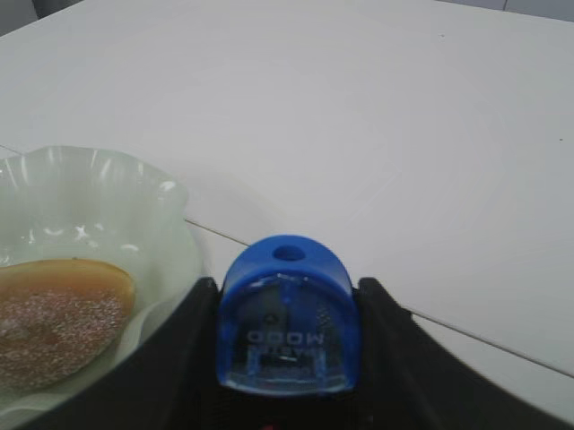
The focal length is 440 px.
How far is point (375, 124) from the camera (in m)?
0.458
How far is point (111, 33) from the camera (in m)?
0.648
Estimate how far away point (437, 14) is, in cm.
67.0
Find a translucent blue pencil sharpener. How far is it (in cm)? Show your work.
Pixel: (290, 327)
Endpoints: (288, 236), (288, 395)
Size in the image = 395 - 236 = 159 px
Real size ≈ 3.8 cm
Depth = focal length · real size / size in the image = 440 · 3.8 / 159 = 10.5 cm
